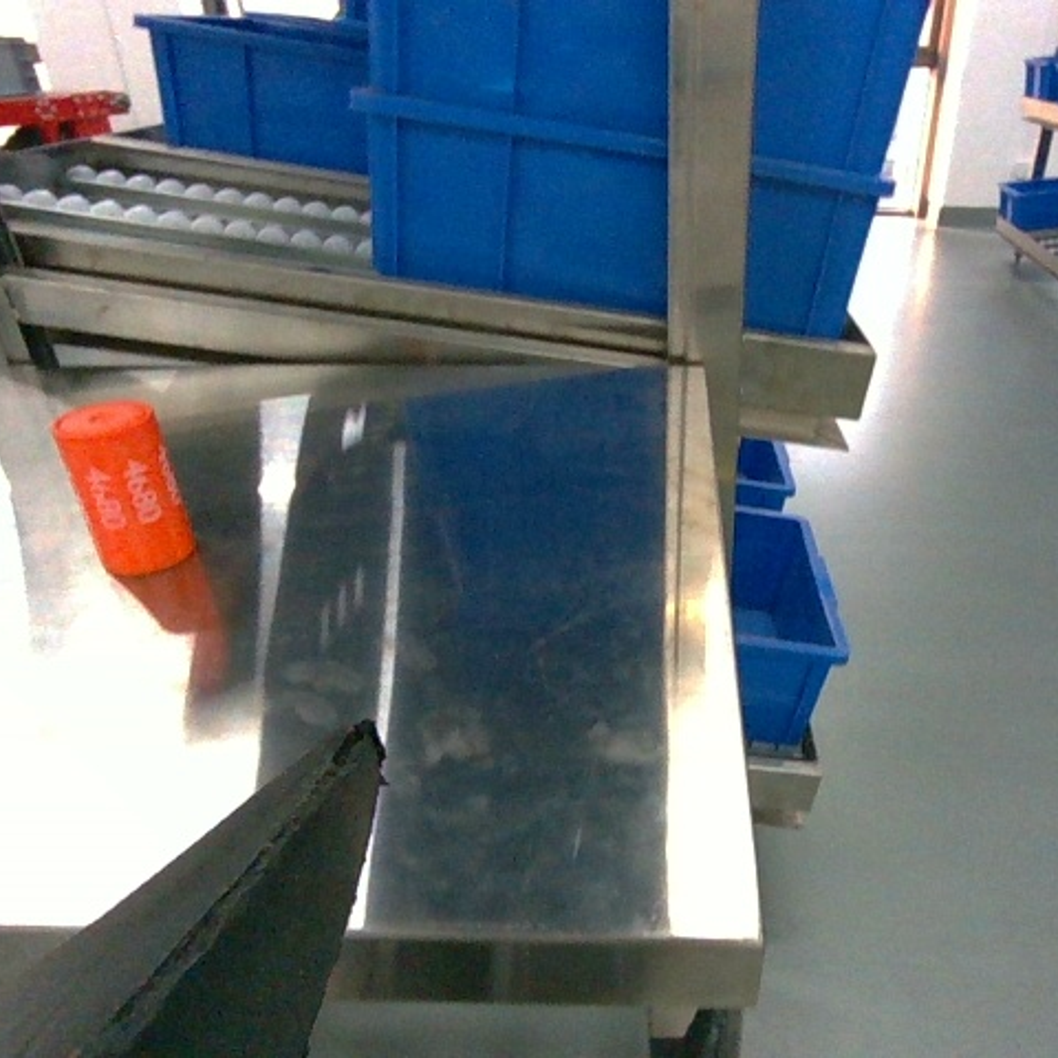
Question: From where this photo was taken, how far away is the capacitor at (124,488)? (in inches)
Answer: 18 in.

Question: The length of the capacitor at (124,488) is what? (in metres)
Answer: 0.09 m.

